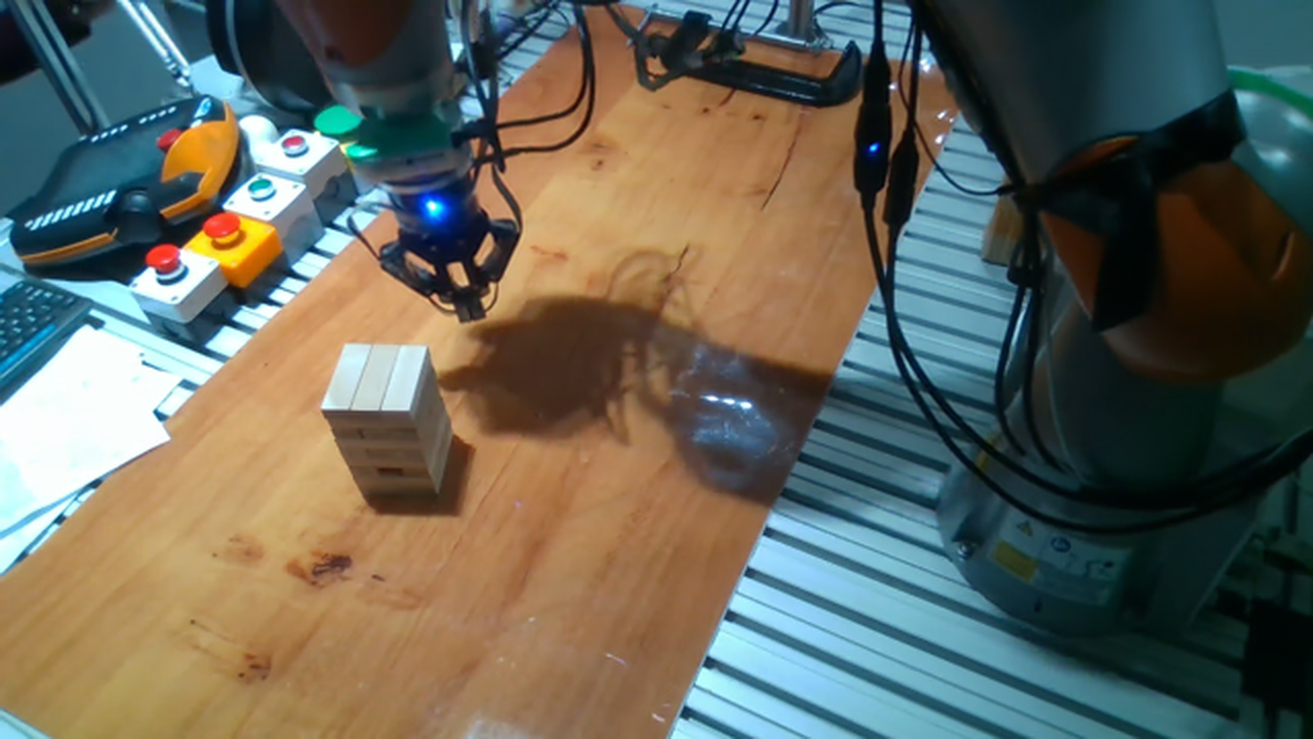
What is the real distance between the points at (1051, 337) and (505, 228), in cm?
48.7
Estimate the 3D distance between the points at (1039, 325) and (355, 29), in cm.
54.4
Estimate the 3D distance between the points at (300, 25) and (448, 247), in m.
0.246
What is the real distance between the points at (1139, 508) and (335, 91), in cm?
67.1
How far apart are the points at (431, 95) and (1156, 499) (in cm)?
61.4
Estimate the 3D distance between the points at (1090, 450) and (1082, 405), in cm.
3.2
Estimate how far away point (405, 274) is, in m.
0.887
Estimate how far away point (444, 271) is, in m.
0.889
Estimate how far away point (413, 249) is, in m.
0.872
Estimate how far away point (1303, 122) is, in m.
0.543
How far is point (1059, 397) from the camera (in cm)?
67.8
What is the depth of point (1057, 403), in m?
0.678
